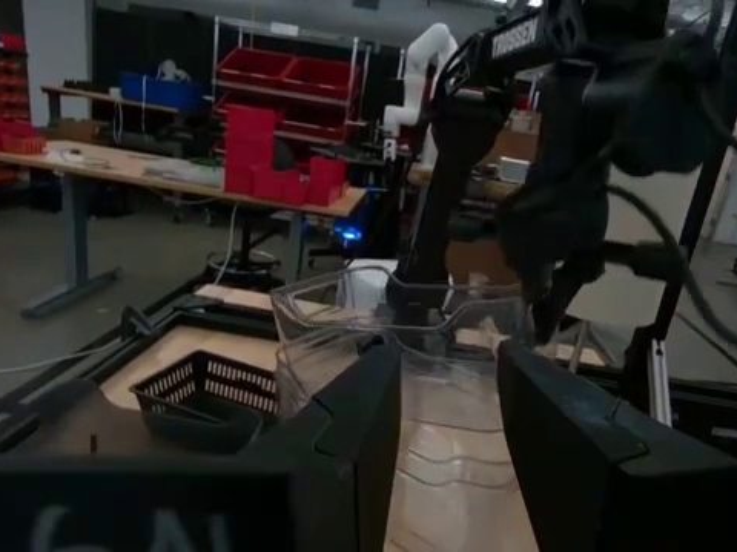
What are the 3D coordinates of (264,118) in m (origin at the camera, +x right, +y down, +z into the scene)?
(-0.459, -0.705, 2.282)

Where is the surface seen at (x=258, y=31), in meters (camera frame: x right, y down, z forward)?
(-0.988, -2.226, 4.623)

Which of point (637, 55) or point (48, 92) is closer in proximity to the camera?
point (637, 55)

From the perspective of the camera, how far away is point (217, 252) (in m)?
4.101

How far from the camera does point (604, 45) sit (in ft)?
1.051

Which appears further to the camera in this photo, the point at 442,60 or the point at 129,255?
the point at 129,255

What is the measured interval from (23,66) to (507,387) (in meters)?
5.773

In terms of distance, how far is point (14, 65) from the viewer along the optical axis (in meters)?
4.540

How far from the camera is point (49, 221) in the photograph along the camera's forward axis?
4265 mm

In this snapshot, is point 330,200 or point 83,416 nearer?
point 83,416

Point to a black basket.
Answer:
[209,402]

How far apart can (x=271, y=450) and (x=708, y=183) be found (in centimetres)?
67.8

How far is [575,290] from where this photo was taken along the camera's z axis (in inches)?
14.91

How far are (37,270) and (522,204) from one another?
3633mm

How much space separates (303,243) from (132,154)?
1034 millimetres

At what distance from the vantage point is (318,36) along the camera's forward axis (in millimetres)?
4596

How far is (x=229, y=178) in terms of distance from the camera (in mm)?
2326

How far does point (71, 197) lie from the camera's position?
2903 mm
